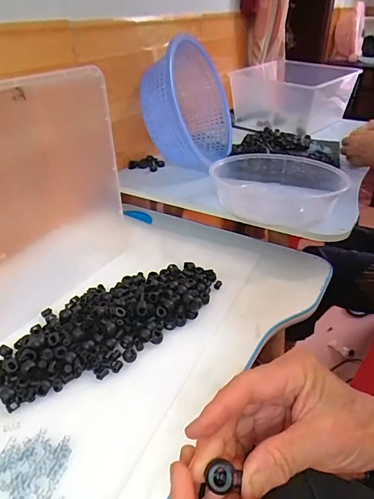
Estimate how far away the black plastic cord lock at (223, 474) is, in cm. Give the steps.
Endpoints: (203, 476), (242, 476)
Actual size ≈ 2.2 cm
Size in the image = 242 - 203 = 39 px
Focal length ≈ 400 px
Distance from the camera = focal length * actual size / size in the image = 400 * 2.2 / 39 = 22.6 cm
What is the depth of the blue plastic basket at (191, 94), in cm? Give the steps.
Endpoints: (167, 46), (208, 168)
Actual size ≈ 29.4 cm
Size in the image = sqrt((208 - 167)^2 + (168 - 46)^2) = 129 px
Distance from the camera = focal length * actual size / size in the image = 400 * 29.4 / 129 = 91.2 cm
